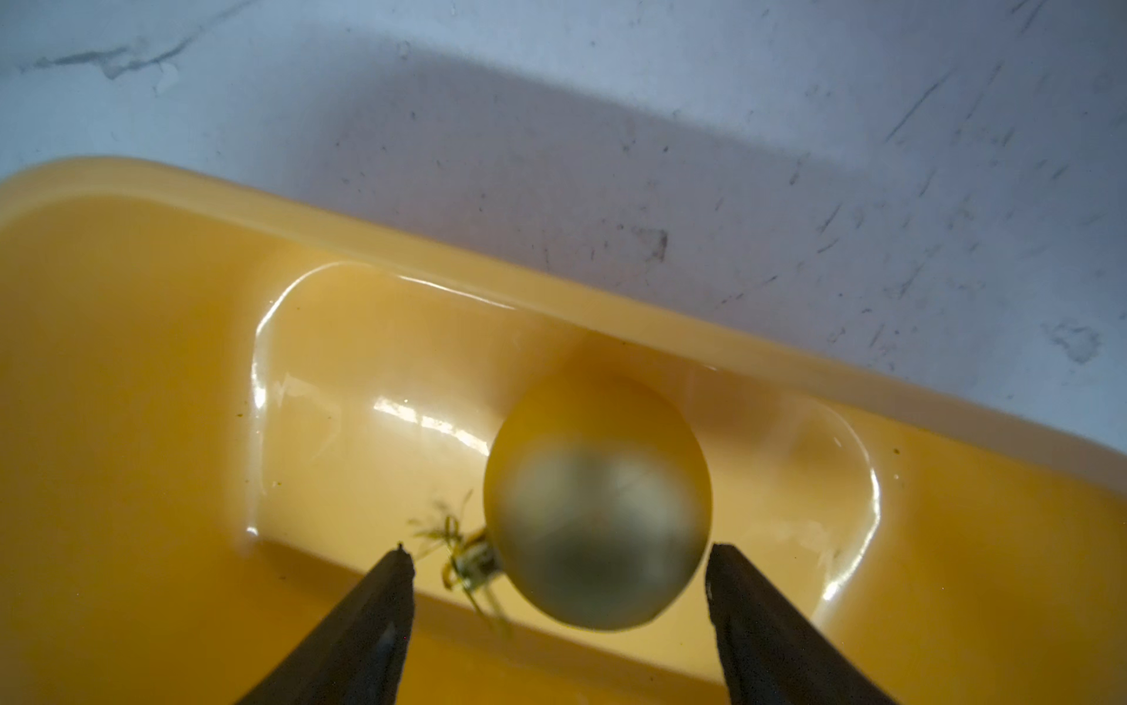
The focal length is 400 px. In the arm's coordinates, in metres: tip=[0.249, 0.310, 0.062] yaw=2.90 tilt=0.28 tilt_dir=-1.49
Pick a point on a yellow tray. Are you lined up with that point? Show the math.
Yellow tray: pixel (267, 368)
Going straight down, the gripper lands at: (570, 477)
Offset right in the picture: about -0.104 m
Offset up in the picture: about 0.034 m
Picture right, in the arm's axes = (cos(yaw), sin(yaw)) = (cos(2.90), sin(2.90)) = (-0.971, 0.239)
Picture up, in the arm's axes = (-sin(yaw), cos(yaw)) = (-0.239, -0.971)
Move = offset right * picture right + offset up * picture up = -0.104 * (-0.971, 0.239) + 0.034 * (-0.239, -0.971) = (0.093, -0.058) m
Goal = tip + move = (0.249, 0.310) + (0.093, -0.058) = (0.342, 0.252) m
Length of the move = sqrt(0.093^2 + (-0.058)^2) = 0.110 m
Lined up (within 0.02 m)? 0.110 >= 0.02, so no
